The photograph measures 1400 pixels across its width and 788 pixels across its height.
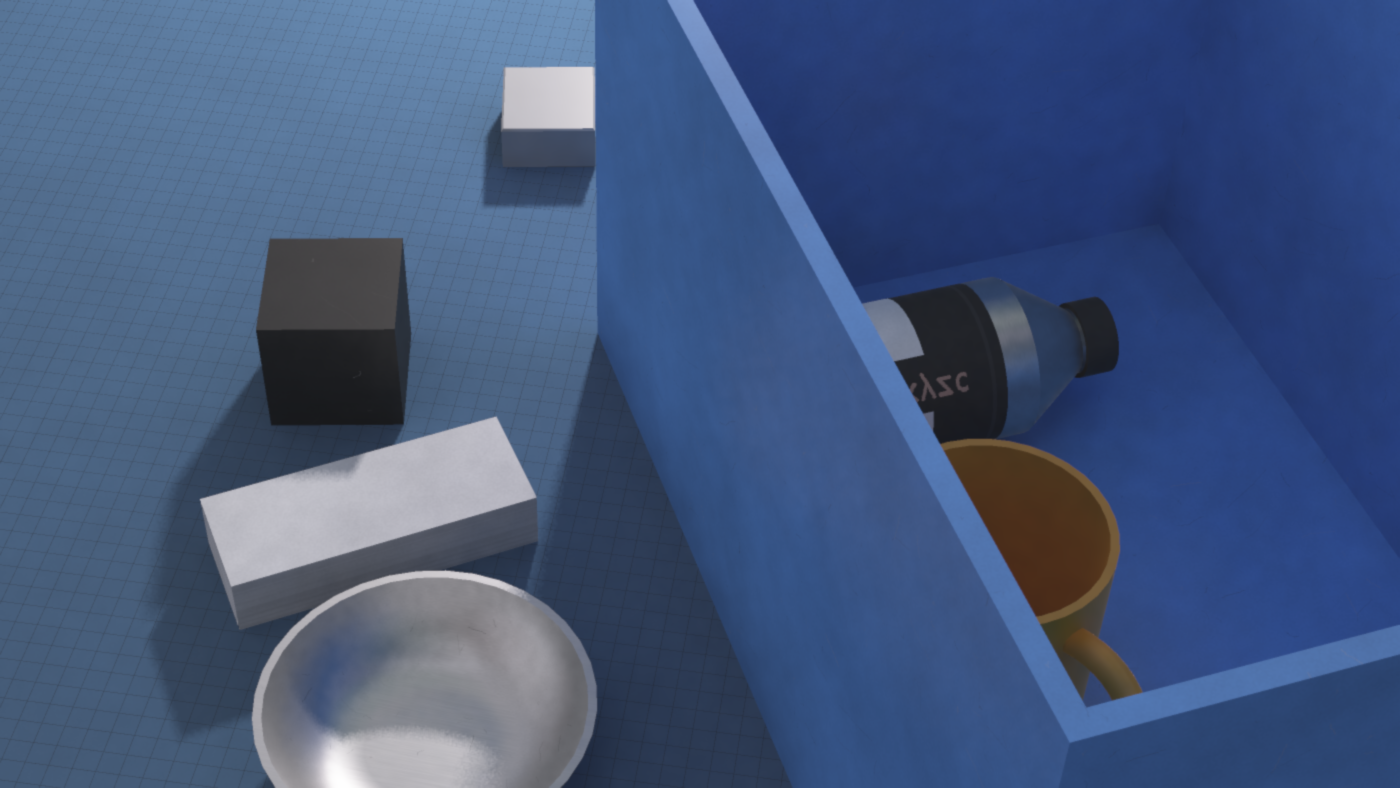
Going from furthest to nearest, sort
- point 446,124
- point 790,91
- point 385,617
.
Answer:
point 446,124 > point 790,91 > point 385,617

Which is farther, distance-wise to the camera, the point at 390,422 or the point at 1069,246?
the point at 1069,246

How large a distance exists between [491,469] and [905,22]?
229mm

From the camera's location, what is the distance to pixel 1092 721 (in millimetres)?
502

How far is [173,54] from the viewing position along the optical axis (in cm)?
102.9

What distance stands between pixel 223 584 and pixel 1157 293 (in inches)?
15.83

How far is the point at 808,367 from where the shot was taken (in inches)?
24.84

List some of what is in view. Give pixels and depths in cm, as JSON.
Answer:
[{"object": "block", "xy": [335, 331], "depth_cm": 82.8}]

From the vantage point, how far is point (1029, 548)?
2.523 ft

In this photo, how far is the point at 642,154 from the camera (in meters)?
0.768

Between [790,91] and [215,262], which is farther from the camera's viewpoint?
[215,262]

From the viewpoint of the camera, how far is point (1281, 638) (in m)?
0.798

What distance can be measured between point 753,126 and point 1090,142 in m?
0.298

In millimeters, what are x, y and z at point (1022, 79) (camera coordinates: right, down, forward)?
(128, -125, 872)

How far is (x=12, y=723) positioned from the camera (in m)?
0.760

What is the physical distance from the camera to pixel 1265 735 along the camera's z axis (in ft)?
1.721

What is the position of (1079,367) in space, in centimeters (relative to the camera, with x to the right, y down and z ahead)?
(14.7, -1.0, 85.1)

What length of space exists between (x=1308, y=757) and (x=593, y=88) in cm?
53.7
